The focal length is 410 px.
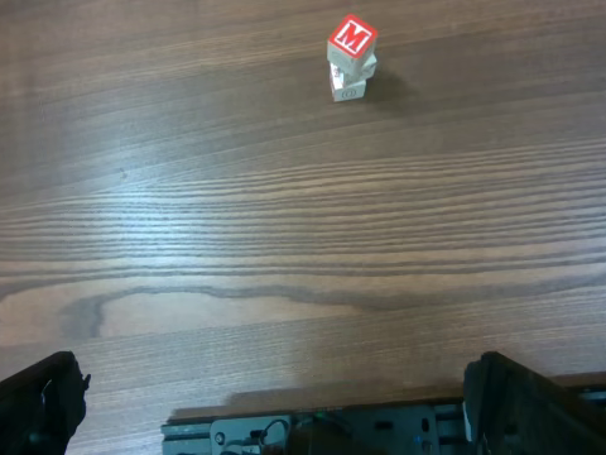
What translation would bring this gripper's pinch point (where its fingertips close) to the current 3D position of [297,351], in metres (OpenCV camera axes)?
(0.000, 0.086, 0.301)

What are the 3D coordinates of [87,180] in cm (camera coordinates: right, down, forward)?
(-23.3, -5.1, 43.0)

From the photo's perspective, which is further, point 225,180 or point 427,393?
point 225,180

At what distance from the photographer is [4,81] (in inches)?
17.78

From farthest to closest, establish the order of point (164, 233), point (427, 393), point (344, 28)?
point (164, 233), point (427, 393), point (344, 28)

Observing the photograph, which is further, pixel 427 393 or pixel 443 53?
pixel 443 53

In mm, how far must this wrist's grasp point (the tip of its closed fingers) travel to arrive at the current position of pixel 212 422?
318

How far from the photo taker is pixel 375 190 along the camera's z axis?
0.410 metres

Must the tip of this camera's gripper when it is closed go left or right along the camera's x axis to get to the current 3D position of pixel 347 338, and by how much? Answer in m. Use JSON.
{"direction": "right", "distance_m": 0.048}

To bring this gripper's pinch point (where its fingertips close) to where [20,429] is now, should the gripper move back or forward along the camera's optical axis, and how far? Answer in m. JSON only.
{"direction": "back", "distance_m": 0.023}

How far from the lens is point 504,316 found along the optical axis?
38.8 centimetres

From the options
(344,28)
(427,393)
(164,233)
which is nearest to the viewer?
(344,28)

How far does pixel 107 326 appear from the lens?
409 millimetres

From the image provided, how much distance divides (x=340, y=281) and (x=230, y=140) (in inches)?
7.20

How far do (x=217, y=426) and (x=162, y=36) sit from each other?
409 millimetres

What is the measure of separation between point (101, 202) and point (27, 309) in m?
0.137

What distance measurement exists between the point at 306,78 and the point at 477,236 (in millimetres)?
234

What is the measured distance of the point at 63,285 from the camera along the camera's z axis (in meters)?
0.417

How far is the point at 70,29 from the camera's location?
1.494 ft

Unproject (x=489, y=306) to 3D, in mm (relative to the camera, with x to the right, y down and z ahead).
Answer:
(174, 74, 391)

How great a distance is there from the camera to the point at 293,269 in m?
0.406

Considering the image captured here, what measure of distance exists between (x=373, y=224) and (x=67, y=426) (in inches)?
13.58

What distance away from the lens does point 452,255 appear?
0.398 m

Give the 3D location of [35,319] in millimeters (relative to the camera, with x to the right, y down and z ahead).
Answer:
(-281, 97, 414)

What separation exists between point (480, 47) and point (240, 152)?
0.874ft

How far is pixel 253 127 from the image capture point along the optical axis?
1.397 feet

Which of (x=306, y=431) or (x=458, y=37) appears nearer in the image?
(x=306, y=431)
